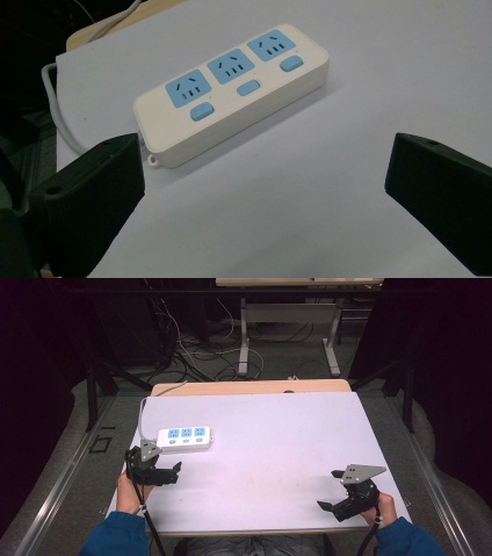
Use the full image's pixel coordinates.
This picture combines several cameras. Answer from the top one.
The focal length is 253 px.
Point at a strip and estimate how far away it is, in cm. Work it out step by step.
Position in the image: (232, 94)
Endpoints: (144, 139), (317, 44)
Span in the image = √((317 − 144)² + (139 − 44)²) = 197 px
Actual span ≈ 16.3 cm
Distance from the camera = focal length × actual span ÷ span in the image = 253 × 16.3 ÷ 197 = 20.9 cm
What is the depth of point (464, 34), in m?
0.23
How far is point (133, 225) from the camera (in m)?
0.19
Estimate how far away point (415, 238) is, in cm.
15.0
